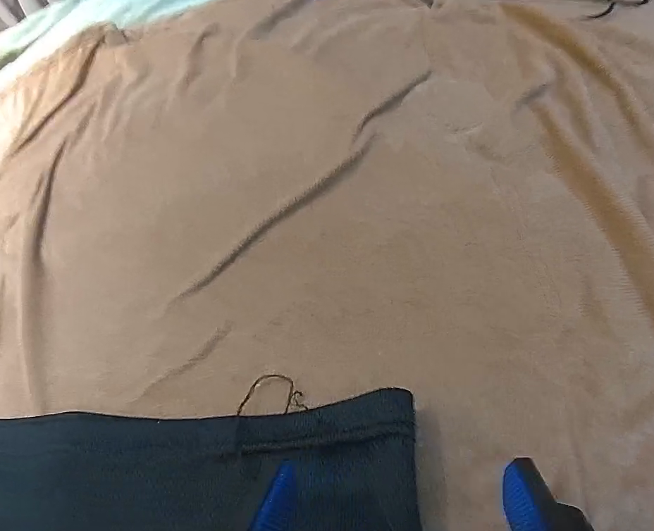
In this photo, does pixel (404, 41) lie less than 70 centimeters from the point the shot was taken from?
yep
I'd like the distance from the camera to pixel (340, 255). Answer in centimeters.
Its depth is about 20.3 centimeters.
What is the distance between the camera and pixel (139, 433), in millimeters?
About 173 millimeters.
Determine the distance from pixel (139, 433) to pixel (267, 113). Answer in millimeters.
approx 218 millimeters
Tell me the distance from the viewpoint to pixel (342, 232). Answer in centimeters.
21.1 centimeters.
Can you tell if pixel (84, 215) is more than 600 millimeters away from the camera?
nope
